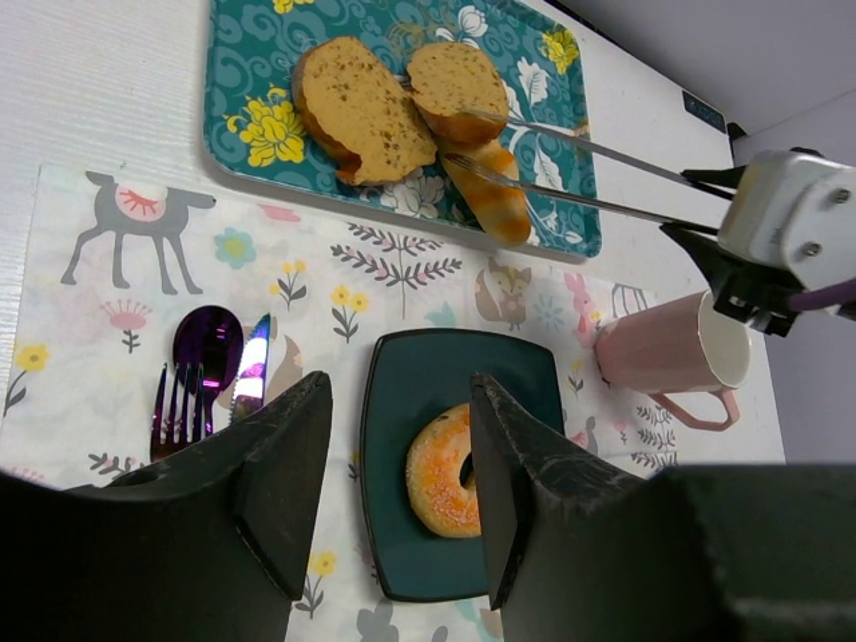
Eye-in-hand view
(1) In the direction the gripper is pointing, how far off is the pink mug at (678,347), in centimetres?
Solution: 17cm.
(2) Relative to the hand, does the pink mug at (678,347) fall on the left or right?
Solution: Right for the pink mug at (678,347).
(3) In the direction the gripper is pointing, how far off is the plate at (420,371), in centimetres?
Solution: 13cm forward.
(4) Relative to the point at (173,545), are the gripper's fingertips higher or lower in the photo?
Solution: In the photo, the gripper's fingertips appear higher than the point at (173,545).
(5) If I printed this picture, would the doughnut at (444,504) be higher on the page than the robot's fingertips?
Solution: No.
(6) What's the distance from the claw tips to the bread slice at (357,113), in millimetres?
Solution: That's about 283mm.
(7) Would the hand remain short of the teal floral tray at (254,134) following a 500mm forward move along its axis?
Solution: no
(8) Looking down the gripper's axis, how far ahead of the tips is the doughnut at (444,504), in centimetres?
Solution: The doughnut at (444,504) is 4cm ahead.
